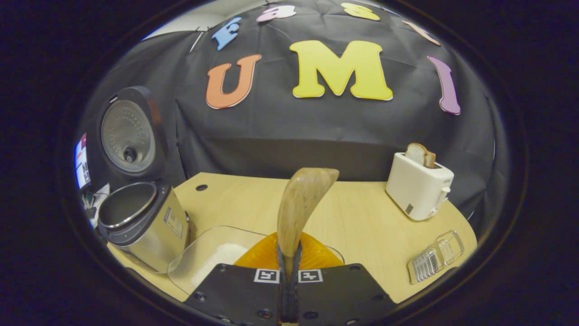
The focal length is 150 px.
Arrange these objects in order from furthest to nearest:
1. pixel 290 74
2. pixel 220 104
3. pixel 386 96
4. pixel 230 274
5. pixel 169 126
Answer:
pixel 169 126 > pixel 220 104 > pixel 290 74 > pixel 386 96 > pixel 230 274

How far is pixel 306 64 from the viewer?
1.310 feet

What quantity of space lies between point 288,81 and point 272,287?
2.030ft

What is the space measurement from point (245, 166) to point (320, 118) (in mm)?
416

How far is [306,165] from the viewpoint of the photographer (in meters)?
0.587

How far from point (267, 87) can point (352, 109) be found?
1.109ft

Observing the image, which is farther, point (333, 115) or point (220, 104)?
point (220, 104)

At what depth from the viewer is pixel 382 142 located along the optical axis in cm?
43.2

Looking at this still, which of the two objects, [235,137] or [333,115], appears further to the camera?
[235,137]

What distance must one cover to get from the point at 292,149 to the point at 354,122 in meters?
0.260

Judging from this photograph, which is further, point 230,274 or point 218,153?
point 218,153

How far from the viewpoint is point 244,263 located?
0.268 ft

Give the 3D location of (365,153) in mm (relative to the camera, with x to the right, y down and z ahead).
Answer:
(286, -94, 479)

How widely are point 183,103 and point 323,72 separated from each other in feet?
2.540

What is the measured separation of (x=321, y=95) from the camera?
439mm

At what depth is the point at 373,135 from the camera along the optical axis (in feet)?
1.422

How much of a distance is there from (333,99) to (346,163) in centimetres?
27.2

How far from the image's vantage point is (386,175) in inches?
19.41

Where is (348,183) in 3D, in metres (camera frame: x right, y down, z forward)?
(0.228, 0.030, 0.520)

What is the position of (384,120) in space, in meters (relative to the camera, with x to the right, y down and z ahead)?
(0.332, -0.216, 0.390)

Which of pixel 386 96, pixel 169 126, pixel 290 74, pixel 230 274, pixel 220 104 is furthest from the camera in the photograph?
pixel 169 126

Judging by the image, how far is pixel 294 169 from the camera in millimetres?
617

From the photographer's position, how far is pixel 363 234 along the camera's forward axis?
283 millimetres
